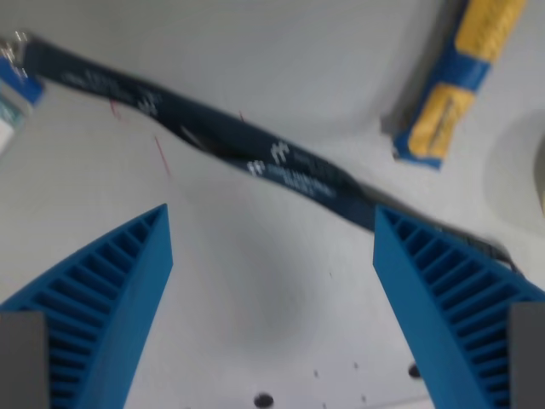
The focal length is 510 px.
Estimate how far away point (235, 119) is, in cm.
36.7
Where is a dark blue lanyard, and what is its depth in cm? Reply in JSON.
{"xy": [243, 145], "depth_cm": 36.9}
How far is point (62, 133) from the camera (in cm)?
37.2
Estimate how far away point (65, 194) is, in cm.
39.0
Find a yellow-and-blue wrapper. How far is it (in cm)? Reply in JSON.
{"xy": [485, 25], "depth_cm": 32.0}
